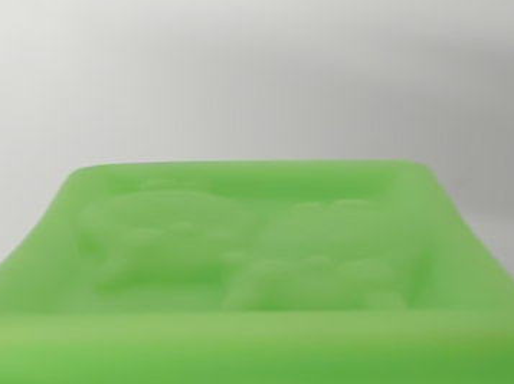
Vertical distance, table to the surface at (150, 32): 0.0 centimeters
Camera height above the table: 25.7 centimeters
